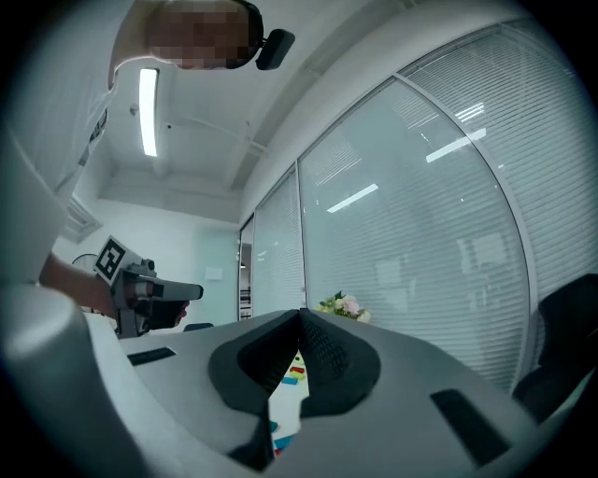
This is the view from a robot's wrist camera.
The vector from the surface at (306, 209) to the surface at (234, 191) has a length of 2.78 m.
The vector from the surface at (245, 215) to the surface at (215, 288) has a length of 1.49 m.
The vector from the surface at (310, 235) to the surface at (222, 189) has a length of 2.95 m.
